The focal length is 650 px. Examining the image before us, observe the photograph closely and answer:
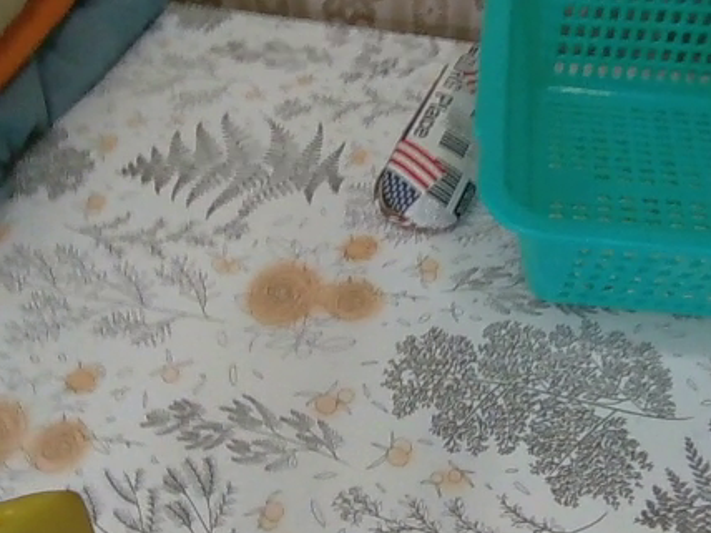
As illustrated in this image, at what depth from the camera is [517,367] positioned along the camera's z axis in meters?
0.351

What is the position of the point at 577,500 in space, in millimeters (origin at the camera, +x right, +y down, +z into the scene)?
(108, 114, 306)

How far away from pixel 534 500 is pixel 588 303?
0.380ft

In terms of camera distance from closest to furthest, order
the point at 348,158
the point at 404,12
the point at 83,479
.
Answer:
the point at 83,479 → the point at 348,158 → the point at 404,12

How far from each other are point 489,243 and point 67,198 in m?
0.284

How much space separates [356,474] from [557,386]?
117 millimetres

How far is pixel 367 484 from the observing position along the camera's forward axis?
1.050ft

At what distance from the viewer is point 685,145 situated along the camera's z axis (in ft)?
1.431

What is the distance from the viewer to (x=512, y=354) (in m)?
0.356

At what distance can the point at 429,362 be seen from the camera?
357 millimetres

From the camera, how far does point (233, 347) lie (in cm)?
37.3

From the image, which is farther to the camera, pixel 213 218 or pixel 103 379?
pixel 213 218

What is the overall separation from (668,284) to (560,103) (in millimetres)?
198

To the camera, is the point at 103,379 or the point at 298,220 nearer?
the point at 103,379

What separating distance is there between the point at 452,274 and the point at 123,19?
1.141 feet

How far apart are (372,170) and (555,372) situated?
188 millimetres

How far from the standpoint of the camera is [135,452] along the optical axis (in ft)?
1.115

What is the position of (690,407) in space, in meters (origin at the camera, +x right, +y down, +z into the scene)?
(0.177, 0.075, 0.328)

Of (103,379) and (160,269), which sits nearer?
(103,379)

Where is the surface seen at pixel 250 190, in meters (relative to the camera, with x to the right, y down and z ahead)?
(-0.070, -0.051, 0.445)

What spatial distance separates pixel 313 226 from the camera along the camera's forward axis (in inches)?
16.58

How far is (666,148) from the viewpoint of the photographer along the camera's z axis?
43.5cm

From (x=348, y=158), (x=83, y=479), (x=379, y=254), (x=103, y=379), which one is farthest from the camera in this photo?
(x=348, y=158)
